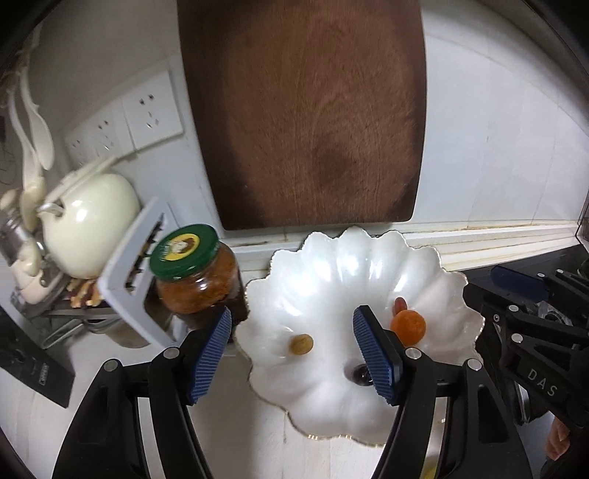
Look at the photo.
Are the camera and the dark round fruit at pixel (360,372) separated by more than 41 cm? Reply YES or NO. NO
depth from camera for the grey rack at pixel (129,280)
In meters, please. 0.198 m
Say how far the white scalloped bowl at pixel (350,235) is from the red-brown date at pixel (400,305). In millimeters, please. 126 mm
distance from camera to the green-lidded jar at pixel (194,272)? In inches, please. 7.9 in
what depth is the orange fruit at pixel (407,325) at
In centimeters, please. 22.8 cm
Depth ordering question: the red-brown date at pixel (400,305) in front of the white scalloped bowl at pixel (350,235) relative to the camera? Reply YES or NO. YES
